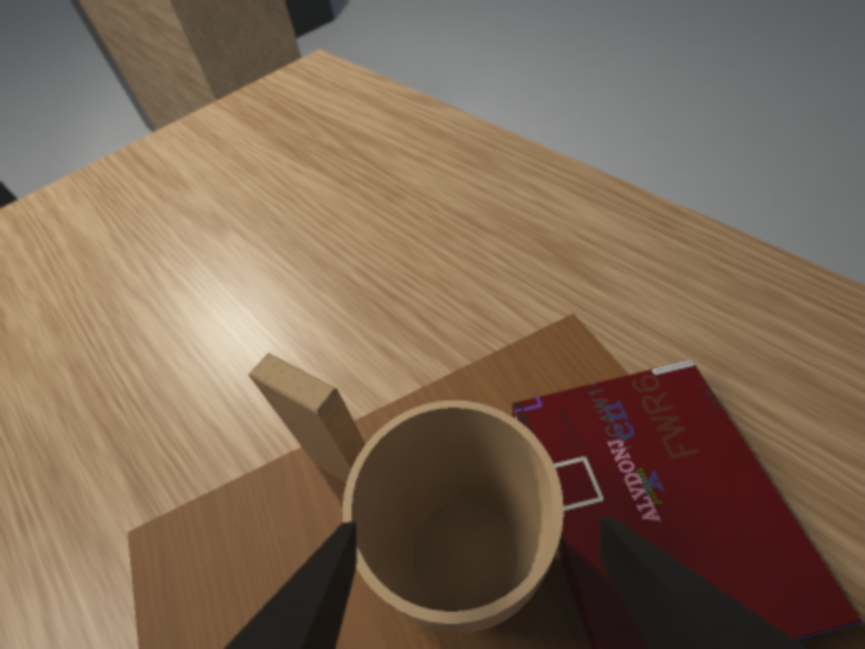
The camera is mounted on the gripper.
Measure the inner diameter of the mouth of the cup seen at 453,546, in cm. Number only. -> 6.2
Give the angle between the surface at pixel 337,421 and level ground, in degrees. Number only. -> 90
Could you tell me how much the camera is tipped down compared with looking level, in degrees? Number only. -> 52
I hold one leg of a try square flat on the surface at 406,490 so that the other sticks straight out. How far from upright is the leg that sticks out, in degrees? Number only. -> 80
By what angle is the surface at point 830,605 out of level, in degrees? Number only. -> 0
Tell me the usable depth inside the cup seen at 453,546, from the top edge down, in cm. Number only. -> 6.9
